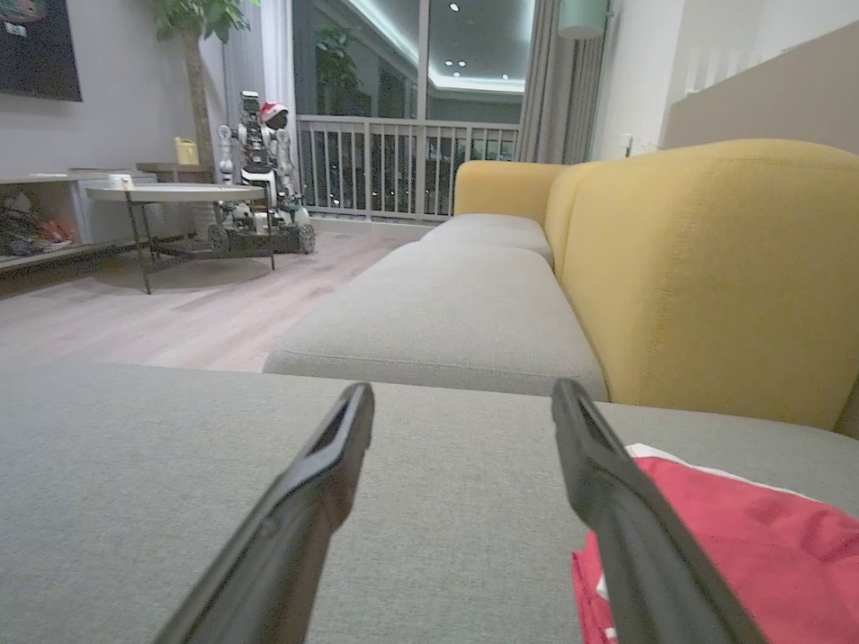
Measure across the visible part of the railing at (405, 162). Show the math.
Physical size ≈ 85.4 cm
Edges: (403, 219), (408, 120)
Apparent size = √((408 - 403)² + (219 - 120)²) = 99 px
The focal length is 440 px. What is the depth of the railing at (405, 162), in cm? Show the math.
Depth = focal length · physical size / apparent size = 440 · 85.4 / 99 = 379.6 cm
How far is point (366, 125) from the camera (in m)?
3.94
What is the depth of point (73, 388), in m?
0.48
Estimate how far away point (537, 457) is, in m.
0.39
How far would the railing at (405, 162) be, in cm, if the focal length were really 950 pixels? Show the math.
Depth = focal length · physical size / apparent size = 950 · 85.4 / 99 = 819.5 cm
